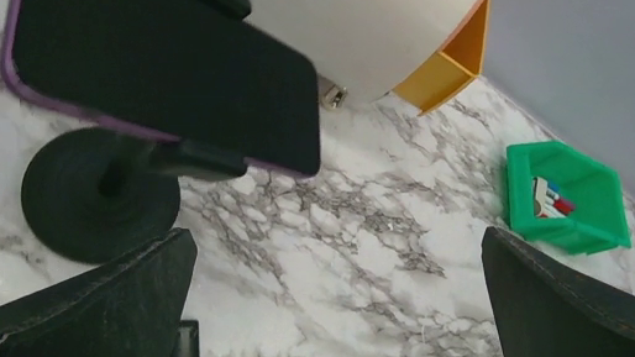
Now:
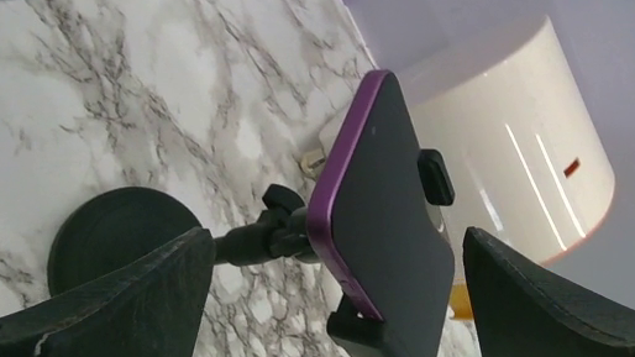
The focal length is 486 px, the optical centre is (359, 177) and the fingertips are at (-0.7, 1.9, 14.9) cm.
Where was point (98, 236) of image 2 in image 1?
[51, 186]
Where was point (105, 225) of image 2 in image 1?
[52, 174]
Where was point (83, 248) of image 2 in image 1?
[44, 200]
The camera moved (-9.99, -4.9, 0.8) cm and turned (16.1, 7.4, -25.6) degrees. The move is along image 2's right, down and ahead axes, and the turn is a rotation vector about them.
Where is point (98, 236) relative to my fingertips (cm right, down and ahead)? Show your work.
Match in image 1: (51, 186)
Lens distortion: small
With the camera's turn undone = (51, 186) rotated by (-16.1, -7.4, 25.6) degrees = (-47, 163)
Shift in x = -47 - 98 = -145 px
Pixels from centre = -47 - 359 = -406 px
Depth = (focal length × move right - pixels from centre × move ahead) / shift = (486 × (-9.99) - (-406) × 0.8) / (-145) = (-4855.14 - (-324.8)) / (-145) = -4530.34 / (-145) = 31.2 cm
Right of the camera ≈ -16.9 cm
Down from the camera ≈ 3.8 cm
Offset = (right, down, depth) - fingertips = (-16.9, 3.8, 31.2) - (-0.7, 1.9, 14.9) = (-16.2, 1.9, 16.3) cm
Between the fingers? no
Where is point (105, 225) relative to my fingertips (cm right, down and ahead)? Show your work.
Match in image 1: (52, 174)
Lens distortion: small
With the camera's turn undone = (52, 174) rotated by (-16.1, -7.4, 25.6) degrees = (-37, 153)
Shift in x = -37 - 105 = -142 px
Pixels from centre = -37 - 359 = -396 px
Depth = (focal length × move right - pixels from centre × move ahead) / shift = (486 × (-9.99) - (-396) × 0.8) / (-142) = (-4855.14 - (-316.8)) / (-142) = -4538.34 / (-142) = 32.0 cm
Right of the camera ≈ -16.9 cm
Down from the camera ≈ 3.2 cm
Offset = (right, down, depth) - fingertips = (-16.9, 3.2, 32.0) - (-0.7, 1.9, 14.9) = (-16.2, 1.3, 17.1) cm
Between the fingers? no
